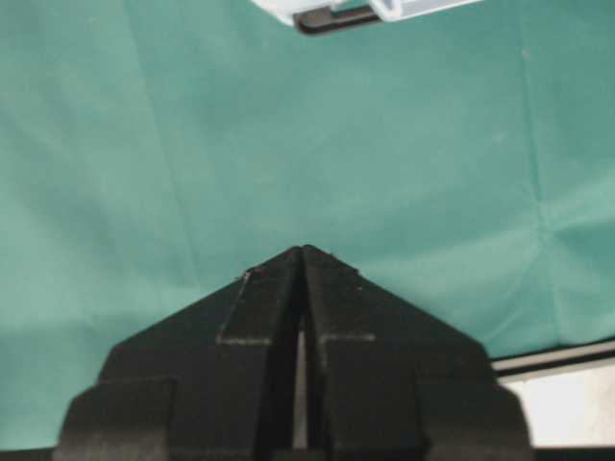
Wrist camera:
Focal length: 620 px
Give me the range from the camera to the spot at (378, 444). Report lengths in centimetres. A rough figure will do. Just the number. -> 8
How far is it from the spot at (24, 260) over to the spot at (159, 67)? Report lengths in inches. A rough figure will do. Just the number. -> 7
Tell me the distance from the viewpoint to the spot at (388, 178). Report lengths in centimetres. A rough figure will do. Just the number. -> 43
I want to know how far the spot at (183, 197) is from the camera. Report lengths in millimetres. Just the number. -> 437
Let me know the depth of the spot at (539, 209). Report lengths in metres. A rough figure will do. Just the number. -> 0.43
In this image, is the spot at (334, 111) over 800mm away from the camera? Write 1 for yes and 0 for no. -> 0
